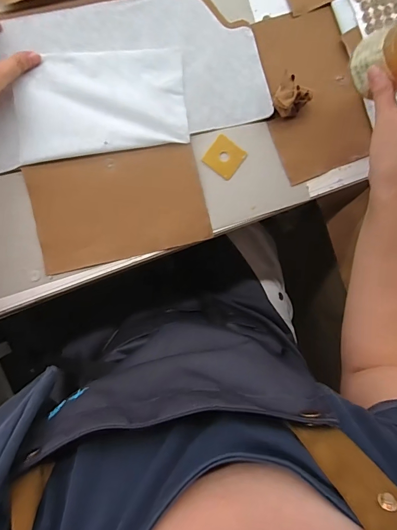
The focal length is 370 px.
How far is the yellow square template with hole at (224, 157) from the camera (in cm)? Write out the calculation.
Edge pixels: (209, 146), (238, 169)
Real size ≈ 4.6 cm
Apparent size = sqrt((238 - 209)^2 + (169 - 146)^2) = 37 px
Distance from the camera = focal length * real size / apparent size = 370 * 4.6 / 37 = 46.0 cm
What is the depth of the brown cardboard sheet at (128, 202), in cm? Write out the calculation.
Edge pixels: (34, 222), (201, 184)
Real size ≈ 20.8 cm
Apparent size = sqrt((201 - 34)^2 + (222 - 184)^2) = 171 px
Distance from the camera = focal length * real size / apparent size = 370 * 20.8 / 171 = 45.0 cm
